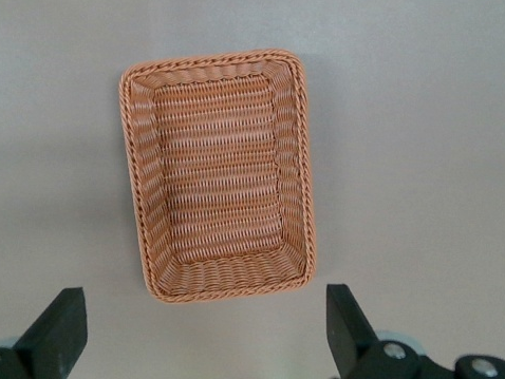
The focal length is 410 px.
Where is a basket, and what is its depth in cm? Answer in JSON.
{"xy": [216, 134], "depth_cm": 60.4}
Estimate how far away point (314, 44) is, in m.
0.59
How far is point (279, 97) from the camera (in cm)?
58.1
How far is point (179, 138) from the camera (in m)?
0.60
